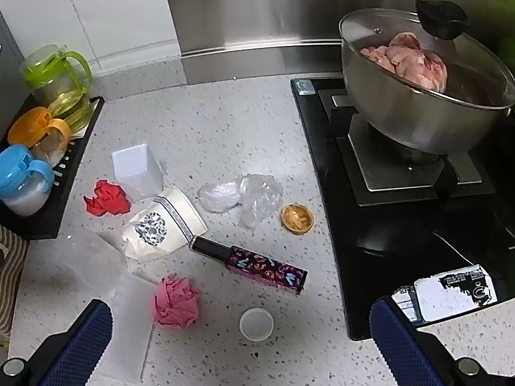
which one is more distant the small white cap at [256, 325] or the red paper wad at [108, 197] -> The red paper wad.
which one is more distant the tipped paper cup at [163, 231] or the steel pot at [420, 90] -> The tipped paper cup.
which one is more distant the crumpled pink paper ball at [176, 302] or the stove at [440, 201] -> The stove.
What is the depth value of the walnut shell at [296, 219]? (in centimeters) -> Around 34.4 cm.
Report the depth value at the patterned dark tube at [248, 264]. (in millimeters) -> Around 304 mm.
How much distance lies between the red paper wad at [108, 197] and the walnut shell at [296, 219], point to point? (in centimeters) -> Around 22.7 cm.
